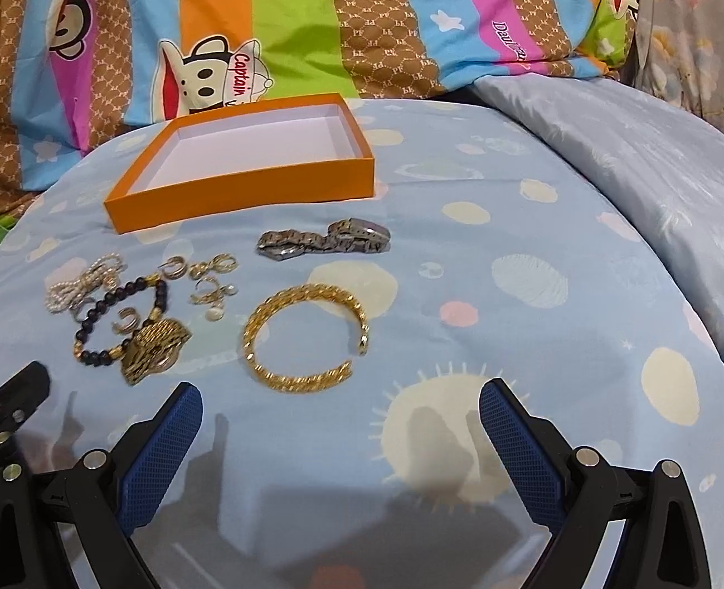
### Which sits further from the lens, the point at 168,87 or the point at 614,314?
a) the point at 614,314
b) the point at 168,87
b

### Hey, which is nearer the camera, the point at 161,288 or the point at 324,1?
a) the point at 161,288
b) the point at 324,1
a

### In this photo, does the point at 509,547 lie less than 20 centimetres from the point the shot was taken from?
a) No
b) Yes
b

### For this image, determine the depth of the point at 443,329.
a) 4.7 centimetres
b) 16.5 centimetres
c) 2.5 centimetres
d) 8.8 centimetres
b

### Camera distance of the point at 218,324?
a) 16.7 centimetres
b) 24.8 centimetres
a

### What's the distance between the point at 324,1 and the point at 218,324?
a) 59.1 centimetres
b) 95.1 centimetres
a

